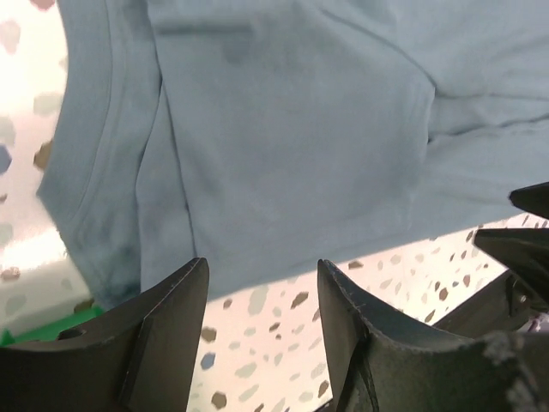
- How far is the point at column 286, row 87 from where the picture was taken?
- About 22.7 cm from the camera.
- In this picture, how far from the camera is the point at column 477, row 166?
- Approximately 35.0 cm.
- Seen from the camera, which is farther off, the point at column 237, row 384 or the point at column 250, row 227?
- The point at column 237, row 384 is the more distant one.
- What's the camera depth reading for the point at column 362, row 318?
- The depth is 8.2 cm.
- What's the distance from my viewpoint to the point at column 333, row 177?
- Estimated at 26.8 cm.
